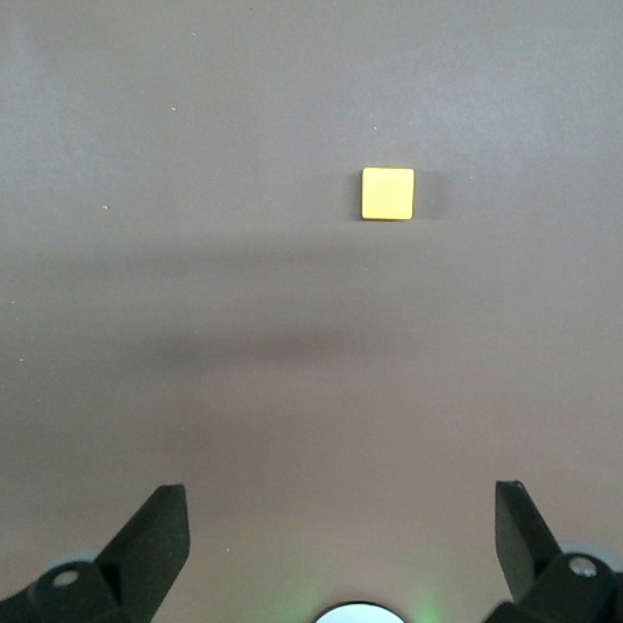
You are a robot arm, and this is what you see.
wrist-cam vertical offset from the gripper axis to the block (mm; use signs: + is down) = -131
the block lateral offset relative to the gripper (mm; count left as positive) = -25
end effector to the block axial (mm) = 386
